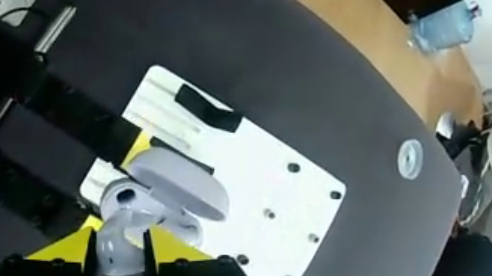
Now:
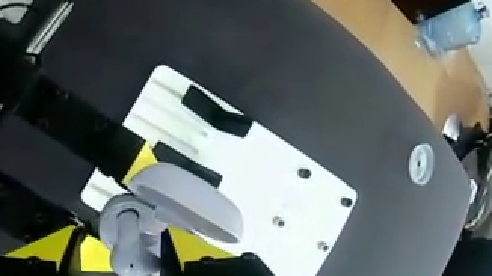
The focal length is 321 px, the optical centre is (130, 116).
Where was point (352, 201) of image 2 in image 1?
[341, 194]
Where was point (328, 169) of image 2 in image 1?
[317, 164]
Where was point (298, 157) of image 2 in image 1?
[287, 152]
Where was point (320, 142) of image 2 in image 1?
[309, 138]
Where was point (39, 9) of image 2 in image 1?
[45, 13]
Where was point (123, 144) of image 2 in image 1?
[121, 132]
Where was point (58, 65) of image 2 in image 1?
[62, 63]
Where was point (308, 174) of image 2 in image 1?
[297, 168]
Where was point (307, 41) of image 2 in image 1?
[295, 41]
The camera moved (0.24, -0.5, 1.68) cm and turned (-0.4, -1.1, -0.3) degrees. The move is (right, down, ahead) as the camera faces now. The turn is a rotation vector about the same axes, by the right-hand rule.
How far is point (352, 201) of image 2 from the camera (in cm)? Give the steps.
Same point in image 1: (341, 194)
Lens distortion: too large to triangulate
Estimated depth ~ 31.1 cm
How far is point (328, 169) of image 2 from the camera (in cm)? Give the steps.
Same point in image 1: (317, 164)
Lens distortion: too large to triangulate
Estimated depth ~ 32.6 cm
